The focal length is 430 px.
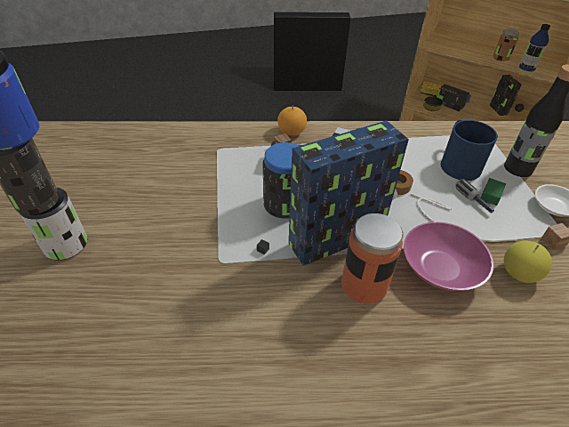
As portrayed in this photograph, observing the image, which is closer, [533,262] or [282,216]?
[533,262]

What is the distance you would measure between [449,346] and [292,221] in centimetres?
30.5

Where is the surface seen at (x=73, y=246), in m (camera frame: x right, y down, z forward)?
(-0.359, 0.057, 0.726)

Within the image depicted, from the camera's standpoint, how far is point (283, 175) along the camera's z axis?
0.735m

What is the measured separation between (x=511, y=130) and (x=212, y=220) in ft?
2.486

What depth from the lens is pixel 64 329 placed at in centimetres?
64.4

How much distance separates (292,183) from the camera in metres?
0.660

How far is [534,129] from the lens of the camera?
838 mm

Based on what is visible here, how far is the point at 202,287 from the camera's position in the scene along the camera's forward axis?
702 millimetres

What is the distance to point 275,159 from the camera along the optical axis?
2.426 feet

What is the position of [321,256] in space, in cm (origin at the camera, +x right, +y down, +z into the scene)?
(6.4, 7.5, 74.2)

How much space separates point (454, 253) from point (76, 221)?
65.4 centimetres

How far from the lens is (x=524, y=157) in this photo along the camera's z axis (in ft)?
2.888

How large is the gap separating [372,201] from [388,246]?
0.130m

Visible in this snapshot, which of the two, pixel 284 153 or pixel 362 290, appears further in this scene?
pixel 284 153

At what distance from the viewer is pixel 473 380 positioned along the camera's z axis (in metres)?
0.602

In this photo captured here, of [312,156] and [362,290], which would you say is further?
[362,290]
